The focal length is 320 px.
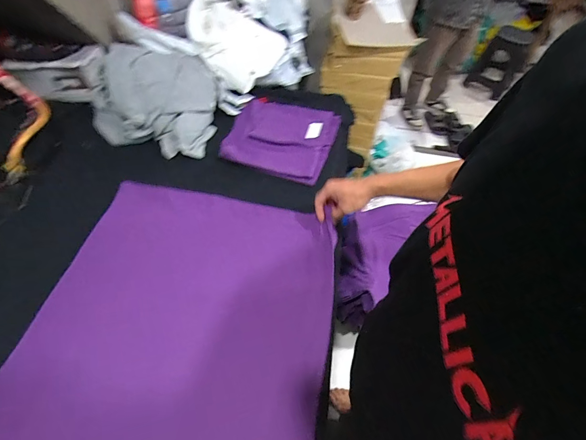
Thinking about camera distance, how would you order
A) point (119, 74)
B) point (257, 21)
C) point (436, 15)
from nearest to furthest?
point (119, 74) → point (257, 21) → point (436, 15)

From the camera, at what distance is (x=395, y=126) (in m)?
2.283

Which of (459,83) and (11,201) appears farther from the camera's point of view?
(459,83)

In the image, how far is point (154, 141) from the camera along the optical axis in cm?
86.0

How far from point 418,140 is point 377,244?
1.525 metres

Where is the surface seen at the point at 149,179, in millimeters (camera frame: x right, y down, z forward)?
(-386, -109, 871)

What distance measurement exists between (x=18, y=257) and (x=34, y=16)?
576 millimetres

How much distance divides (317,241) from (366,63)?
1.036 m

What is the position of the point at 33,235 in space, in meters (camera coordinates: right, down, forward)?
(-0.631, 0.039, 0.784)

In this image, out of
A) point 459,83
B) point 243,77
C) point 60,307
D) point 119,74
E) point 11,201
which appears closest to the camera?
point 60,307

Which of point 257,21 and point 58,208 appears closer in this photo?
point 58,208

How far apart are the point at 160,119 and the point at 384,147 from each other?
4.508 ft

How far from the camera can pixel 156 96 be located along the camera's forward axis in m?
0.840

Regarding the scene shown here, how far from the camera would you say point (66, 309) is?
57.3cm

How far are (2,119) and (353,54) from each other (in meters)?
1.243

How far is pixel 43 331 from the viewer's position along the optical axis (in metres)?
0.542

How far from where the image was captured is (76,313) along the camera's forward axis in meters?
0.573

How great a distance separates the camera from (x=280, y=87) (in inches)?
40.98

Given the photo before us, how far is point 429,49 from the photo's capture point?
2.007m

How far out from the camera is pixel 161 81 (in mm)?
837

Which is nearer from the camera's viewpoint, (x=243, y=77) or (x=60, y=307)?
(x=60, y=307)

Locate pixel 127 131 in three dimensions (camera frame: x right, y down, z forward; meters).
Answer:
(-0.431, -0.229, 0.838)

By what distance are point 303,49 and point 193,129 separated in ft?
1.728
